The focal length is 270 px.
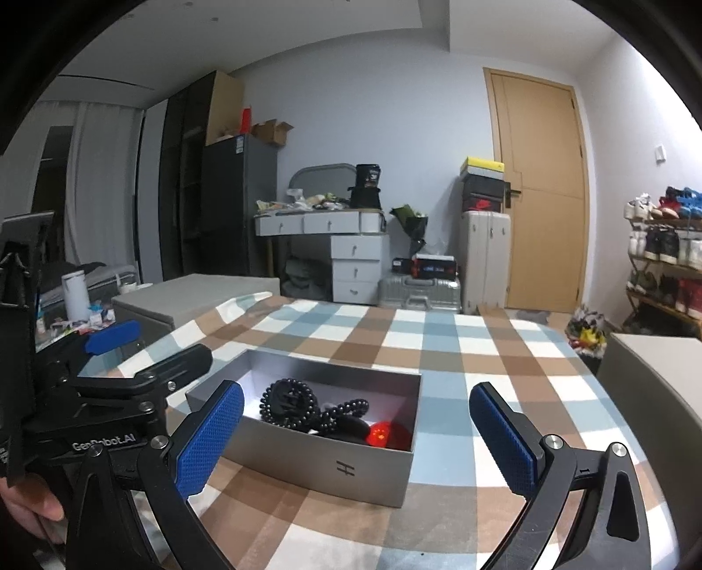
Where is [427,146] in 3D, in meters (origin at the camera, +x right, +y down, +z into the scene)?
(0.546, -1.242, 1.821)

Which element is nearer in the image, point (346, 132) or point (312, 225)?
point (312, 225)

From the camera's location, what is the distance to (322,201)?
1.838m

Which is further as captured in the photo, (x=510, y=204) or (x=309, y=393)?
(x=510, y=204)

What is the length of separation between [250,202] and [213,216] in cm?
36.7

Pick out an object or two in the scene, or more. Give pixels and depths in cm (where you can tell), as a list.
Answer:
- black beaded bracelet (288,401)
- grey open-topped box (351,472): 15.1 cm

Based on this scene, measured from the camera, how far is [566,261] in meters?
1.750

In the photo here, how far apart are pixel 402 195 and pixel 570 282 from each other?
161.7cm

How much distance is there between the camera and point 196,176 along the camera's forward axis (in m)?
1.970

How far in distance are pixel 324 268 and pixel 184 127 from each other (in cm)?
209.0

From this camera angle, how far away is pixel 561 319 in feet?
5.627

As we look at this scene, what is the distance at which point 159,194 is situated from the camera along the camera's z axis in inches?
82.92

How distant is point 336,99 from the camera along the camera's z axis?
73.30 inches

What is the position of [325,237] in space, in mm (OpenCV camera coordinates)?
(-268, -545, 2161)

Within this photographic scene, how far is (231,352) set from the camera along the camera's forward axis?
0.396 metres

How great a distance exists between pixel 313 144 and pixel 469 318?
215.8cm

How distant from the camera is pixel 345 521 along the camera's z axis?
0.143 metres

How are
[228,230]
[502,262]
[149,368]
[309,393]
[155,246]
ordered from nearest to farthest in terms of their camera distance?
[149,368], [309,393], [502,262], [228,230], [155,246]
